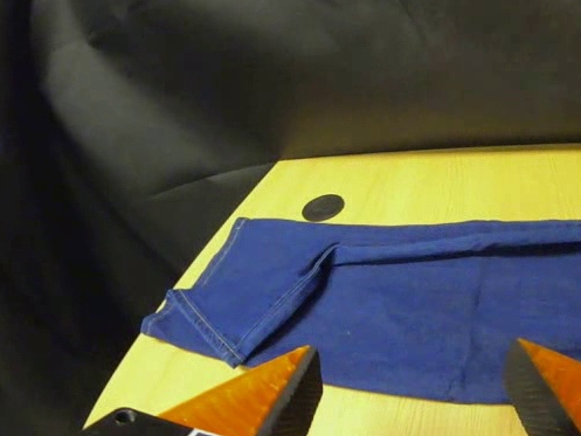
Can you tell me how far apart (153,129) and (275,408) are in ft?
1.922

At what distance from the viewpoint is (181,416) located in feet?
0.304

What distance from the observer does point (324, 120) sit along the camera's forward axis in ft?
1.570

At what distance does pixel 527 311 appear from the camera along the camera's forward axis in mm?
217

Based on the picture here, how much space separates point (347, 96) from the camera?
0.437 m

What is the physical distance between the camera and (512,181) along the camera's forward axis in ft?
1.138

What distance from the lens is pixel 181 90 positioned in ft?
1.721

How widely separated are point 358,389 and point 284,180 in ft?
1.150

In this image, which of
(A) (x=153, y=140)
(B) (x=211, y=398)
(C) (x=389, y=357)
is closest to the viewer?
(B) (x=211, y=398)

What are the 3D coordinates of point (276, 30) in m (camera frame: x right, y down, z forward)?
(-0.033, -0.256, 0.406)

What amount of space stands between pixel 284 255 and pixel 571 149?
1.220ft

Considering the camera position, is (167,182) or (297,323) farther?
(167,182)

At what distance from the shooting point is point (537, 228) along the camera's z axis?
0.265 m

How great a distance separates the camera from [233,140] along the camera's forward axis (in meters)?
0.558

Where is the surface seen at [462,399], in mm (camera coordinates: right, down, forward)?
(97, 134, 190)

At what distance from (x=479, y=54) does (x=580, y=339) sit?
338mm

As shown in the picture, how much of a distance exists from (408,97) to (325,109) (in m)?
0.112

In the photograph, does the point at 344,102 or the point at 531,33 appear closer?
the point at 531,33

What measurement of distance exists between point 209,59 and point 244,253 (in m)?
0.305

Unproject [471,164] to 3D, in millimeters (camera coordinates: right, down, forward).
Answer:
(214, -73, 398)

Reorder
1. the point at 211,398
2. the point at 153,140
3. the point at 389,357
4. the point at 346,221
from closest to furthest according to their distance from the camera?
the point at 211,398
the point at 389,357
the point at 346,221
the point at 153,140

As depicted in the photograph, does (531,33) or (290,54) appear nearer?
(531,33)

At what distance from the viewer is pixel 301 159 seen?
21.62 inches
